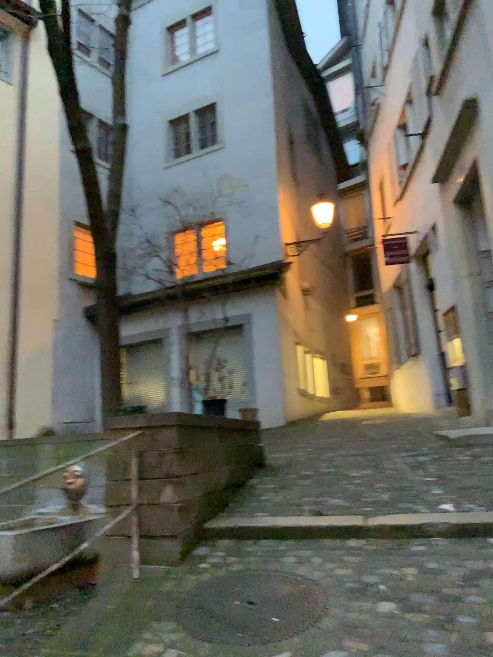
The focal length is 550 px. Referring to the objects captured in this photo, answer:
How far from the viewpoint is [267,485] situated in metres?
4.44

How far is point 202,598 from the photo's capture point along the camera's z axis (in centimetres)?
269

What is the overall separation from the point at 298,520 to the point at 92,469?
1.33 meters

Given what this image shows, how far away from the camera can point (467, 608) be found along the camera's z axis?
241cm

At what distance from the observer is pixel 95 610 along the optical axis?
2.67 m

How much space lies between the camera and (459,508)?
343 cm

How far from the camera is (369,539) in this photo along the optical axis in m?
3.22

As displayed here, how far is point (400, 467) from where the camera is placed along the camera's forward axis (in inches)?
183

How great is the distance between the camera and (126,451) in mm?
3365

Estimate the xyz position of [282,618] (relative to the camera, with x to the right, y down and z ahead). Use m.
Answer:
(0.17, 1.33, 2.44)

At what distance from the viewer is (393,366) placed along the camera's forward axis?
11.6ft

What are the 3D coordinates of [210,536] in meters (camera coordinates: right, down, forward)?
(-0.22, 1.37, 3.47)

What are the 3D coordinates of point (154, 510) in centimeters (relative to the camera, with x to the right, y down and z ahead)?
(-57, 119, 342)

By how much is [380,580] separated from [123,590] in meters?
1.32
